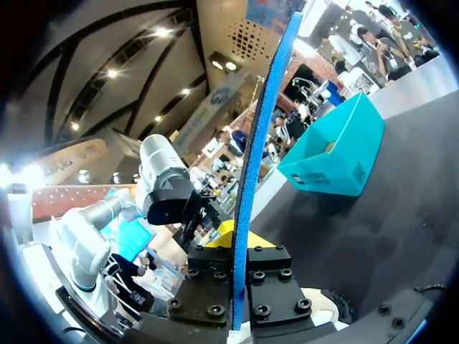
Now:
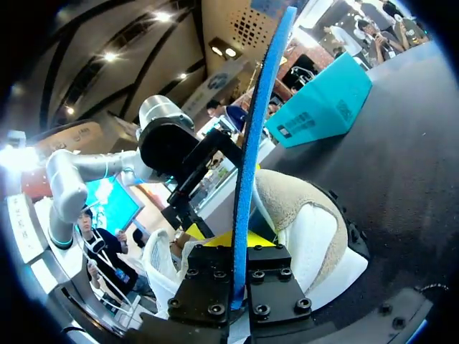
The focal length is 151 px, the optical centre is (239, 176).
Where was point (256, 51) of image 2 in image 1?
[256, 63]
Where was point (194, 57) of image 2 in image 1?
[196, 72]
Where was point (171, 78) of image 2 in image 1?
[175, 93]
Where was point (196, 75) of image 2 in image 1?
[199, 90]
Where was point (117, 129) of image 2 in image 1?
[122, 146]
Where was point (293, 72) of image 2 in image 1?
[294, 84]
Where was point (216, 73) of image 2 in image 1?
[218, 87]
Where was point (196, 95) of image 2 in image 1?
[200, 111]
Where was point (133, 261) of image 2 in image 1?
[146, 285]
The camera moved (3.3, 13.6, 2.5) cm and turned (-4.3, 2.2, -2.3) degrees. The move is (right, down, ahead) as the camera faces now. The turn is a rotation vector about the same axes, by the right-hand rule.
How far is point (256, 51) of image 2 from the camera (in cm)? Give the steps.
Same point in image 1: (256, 63)
Lens distortion: too large to triangulate
Depth by eye ≈ 460.4 cm
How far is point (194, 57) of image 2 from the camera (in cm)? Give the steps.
Same point in image 1: (196, 72)
Lens distortion: too large to triangulate
Depth by eye ≈ 476.1 cm
